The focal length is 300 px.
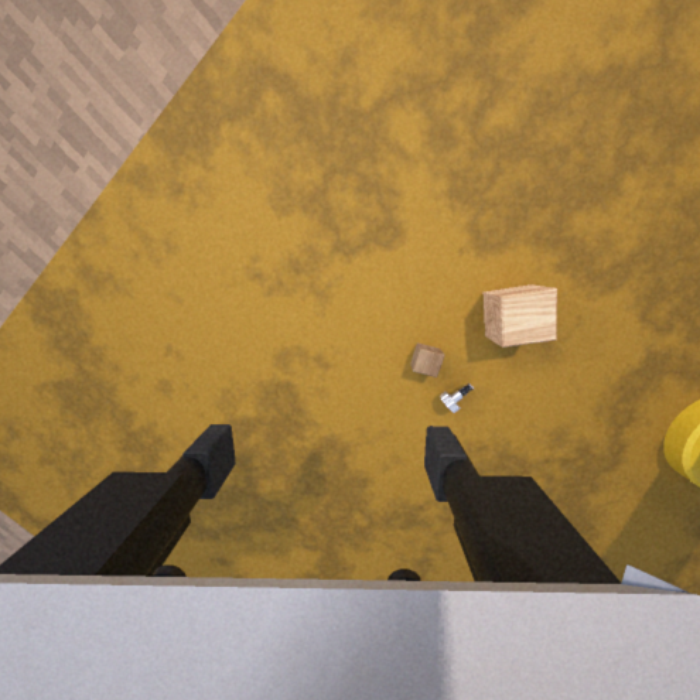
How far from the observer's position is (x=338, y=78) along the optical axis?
207 millimetres

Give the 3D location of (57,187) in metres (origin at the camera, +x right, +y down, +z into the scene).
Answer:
(-1.124, -0.628, 1.145)

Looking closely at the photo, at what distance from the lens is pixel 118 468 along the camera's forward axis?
320 millimetres

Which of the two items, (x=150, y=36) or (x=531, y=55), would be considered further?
(x=150, y=36)

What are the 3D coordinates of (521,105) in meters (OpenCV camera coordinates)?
(0.119, -0.171, 0.203)

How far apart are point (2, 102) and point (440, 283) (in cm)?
178.1

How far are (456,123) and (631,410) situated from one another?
281 mm

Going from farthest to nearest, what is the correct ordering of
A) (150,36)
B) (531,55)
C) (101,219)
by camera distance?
(150,36), (101,219), (531,55)

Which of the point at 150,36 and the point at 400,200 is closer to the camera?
the point at 400,200

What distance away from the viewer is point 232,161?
0.23 m

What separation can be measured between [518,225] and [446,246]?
0.181 ft

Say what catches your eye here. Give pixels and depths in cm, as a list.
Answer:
- block [521, 314]: 20.8 cm
- bolt [456, 398]: 25.5 cm

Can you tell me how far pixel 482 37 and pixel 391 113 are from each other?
7.2 centimetres

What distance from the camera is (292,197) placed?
0.758 ft

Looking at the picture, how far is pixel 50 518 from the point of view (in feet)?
1.14

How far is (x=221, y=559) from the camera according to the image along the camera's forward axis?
0.35 m

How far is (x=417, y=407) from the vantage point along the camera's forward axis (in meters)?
0.27

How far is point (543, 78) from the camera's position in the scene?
0.20 meters
